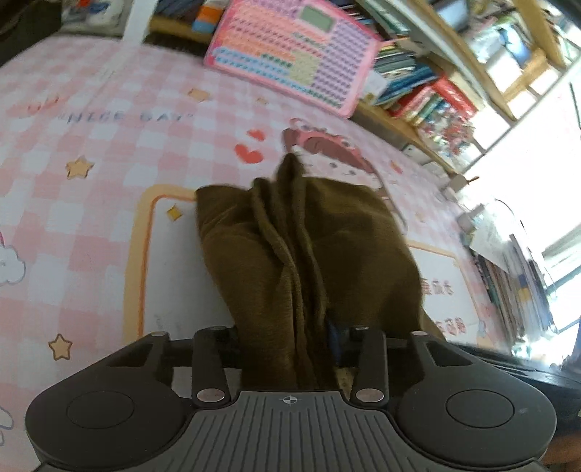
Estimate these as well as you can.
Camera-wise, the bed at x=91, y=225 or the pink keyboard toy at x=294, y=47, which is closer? the bed
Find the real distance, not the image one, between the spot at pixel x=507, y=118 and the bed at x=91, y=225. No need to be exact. 97 cm
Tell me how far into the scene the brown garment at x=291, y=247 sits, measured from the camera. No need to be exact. 14 cm
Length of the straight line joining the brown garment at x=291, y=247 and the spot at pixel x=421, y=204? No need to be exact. 44 cm
